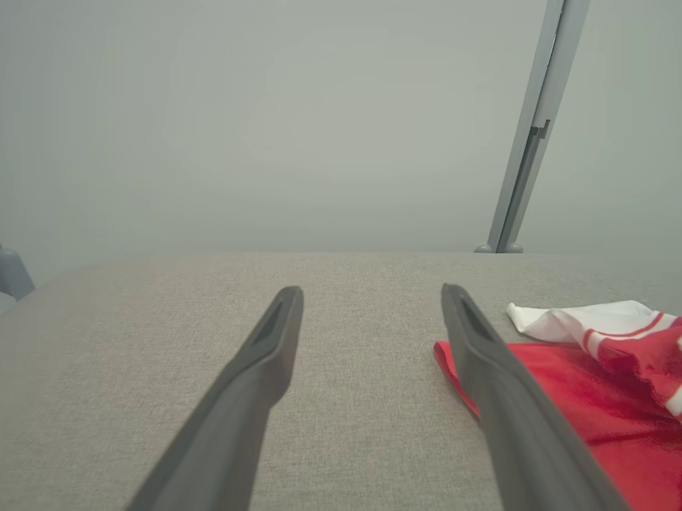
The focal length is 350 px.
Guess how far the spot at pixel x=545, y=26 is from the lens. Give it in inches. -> I'd say 21.7 inches.
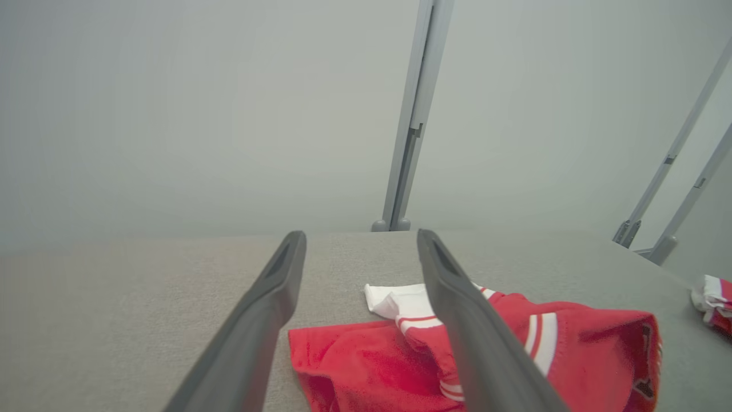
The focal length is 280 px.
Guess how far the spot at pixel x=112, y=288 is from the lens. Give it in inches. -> I'd say 11.2 inches.
